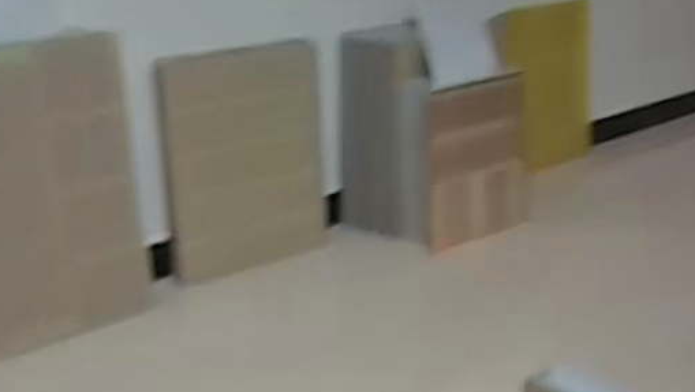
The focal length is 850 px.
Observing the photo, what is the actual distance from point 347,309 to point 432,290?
0.20 metres

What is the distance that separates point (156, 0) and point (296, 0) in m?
0.37

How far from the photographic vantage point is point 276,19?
2227 millimetres

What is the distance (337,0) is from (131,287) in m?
1.00

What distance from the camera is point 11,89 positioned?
1549mm

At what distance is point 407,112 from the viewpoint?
78.57 inches

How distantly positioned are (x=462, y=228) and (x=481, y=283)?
0.23 metres

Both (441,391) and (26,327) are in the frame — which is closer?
(26,327)

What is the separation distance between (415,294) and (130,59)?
902 millimetres

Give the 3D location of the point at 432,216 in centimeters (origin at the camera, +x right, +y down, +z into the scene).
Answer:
(20.3, 4.9, 204.9)

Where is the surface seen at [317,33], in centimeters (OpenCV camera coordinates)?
(-8.0, -43.4, 227.3)

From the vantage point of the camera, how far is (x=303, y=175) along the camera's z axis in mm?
1929

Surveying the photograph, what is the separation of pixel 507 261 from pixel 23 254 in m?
1.00

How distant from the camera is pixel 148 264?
68.97 inches

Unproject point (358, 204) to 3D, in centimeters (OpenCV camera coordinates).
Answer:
(2.7, 2.0, 210.2)

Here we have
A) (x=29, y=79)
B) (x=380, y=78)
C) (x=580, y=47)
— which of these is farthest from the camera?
(x=580, y=47)

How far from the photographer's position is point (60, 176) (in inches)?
64.34

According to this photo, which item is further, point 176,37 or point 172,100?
point 176,37

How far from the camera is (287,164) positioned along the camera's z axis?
6.222 feet

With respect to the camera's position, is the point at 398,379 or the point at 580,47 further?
the point at 580,47

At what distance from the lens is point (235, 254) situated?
1.88 meters

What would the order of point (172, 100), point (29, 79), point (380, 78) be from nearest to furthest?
point (29, 79) → point (172, 100) → point (380, 78)

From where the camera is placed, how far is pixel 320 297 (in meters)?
1.92
